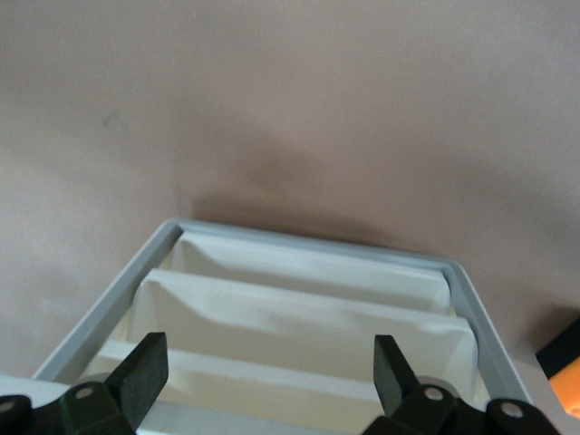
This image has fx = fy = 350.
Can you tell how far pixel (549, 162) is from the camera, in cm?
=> 27.5 centimetres.
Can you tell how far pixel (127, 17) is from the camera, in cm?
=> 27.3 centimetres.
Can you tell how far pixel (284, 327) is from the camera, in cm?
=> 27.8 centimetres.
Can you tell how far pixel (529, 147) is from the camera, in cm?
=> 27.2 centimetres.
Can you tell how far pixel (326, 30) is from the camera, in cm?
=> 25.6 centimetres.
